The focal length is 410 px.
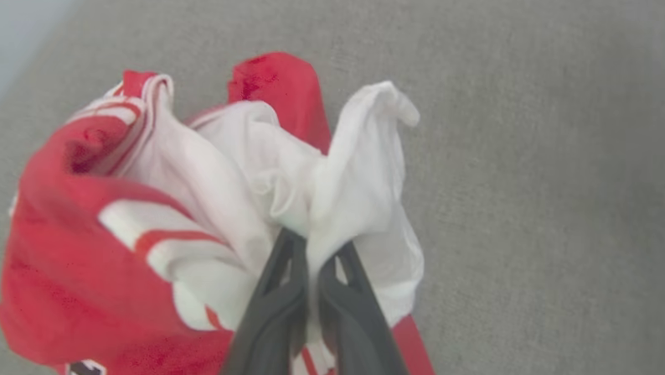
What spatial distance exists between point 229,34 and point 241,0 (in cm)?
3.7

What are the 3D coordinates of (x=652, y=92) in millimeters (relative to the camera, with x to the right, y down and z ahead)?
(209, -62, 268)

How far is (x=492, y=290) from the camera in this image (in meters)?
0.21

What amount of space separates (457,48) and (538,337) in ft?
0.62

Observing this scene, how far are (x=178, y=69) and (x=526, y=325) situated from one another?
10.48 inches

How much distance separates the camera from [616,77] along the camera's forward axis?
0.27m

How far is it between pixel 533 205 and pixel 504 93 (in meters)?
0.08

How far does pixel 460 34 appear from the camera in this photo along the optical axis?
290mm

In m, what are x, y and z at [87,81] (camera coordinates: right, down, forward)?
(-0.175, -0.075, 0.290)

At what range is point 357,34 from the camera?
29.1 centimetres

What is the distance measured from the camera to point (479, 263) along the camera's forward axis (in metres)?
0.22

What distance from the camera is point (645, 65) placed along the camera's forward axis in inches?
10.91

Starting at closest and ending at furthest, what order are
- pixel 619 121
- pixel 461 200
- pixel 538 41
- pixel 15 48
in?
1. pixel 461 200
2. pixel 619 121
3. pixel 538 41
4. pixel 15 48

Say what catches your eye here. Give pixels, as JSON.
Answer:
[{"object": "garment", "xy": [79, 283]}]

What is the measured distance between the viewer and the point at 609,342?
0.663 ft

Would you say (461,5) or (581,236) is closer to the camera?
(581,236)

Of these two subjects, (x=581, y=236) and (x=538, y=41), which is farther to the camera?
(x=538, y=41)

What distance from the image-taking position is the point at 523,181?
24.0 cm
